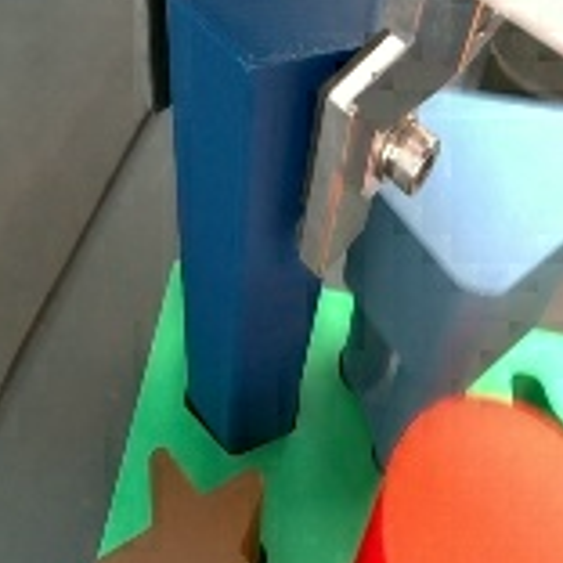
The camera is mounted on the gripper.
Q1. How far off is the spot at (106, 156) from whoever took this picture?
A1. Around 357 millimeters.

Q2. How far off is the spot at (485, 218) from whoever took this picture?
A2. Around 159 millimeters.

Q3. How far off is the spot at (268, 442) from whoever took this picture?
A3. Around 232 millimeters.

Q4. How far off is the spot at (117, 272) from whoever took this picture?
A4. Around 332 millimeters.

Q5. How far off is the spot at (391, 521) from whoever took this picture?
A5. Around 119 millimeters.

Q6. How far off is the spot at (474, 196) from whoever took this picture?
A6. Around 162 millimeters.

